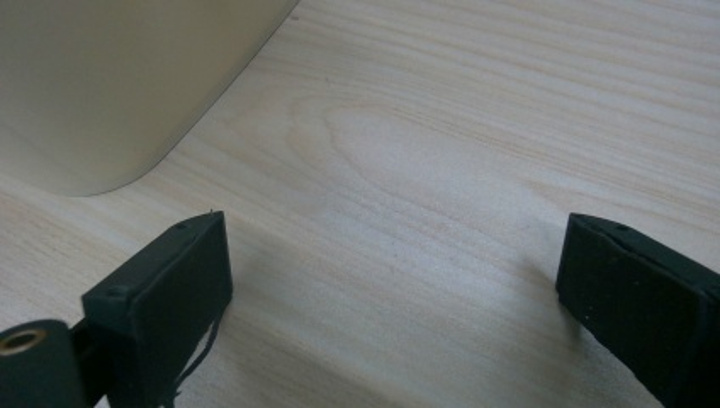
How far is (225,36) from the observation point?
14.4cm

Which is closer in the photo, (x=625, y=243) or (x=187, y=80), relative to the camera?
(x=625, y=243)

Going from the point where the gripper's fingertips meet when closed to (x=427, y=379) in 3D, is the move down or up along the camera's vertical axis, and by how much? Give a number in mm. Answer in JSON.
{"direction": "down", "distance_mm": 44}

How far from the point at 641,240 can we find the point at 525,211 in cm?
5.0

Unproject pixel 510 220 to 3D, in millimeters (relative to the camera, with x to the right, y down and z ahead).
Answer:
(51, 6, 124)

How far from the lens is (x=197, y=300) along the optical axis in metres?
0.077

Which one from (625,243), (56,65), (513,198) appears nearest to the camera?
(625,243)

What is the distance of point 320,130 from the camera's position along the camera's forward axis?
14.5 centimetres

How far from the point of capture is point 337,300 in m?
0.116

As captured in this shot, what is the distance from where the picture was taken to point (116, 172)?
0.134 meters

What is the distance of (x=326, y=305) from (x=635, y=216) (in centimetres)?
10.5

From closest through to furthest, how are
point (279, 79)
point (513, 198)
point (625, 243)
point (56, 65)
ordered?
1. point (625, 243)
2. point (56, 65)
3. point (513, 198)
4. point (279, 79)

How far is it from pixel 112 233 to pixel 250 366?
0.234 ft

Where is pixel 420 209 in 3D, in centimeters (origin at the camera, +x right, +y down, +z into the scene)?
(2.1, 0.2, 12.7)

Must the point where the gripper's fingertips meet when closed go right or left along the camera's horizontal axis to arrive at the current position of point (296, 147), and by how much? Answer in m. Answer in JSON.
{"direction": "left", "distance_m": 0.033}

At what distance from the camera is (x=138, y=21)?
4.38 inches

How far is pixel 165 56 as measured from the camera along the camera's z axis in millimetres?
125

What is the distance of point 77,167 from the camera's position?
0.408ft

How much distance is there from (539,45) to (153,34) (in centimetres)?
14.9

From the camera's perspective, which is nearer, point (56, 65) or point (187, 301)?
point (187, 301)

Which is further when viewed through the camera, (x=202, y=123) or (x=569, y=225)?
(x=202, y=123)

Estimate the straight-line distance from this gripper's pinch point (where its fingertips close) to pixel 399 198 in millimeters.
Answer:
20

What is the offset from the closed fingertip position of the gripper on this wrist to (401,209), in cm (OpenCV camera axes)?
(0.6, -0.4, 1.6)

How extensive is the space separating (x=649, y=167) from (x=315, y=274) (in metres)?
0.122

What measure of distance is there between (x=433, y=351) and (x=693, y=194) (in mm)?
102

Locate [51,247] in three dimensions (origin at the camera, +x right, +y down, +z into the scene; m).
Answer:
(-0.110, 0.016, 0.131)

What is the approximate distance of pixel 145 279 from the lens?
0.203 ft
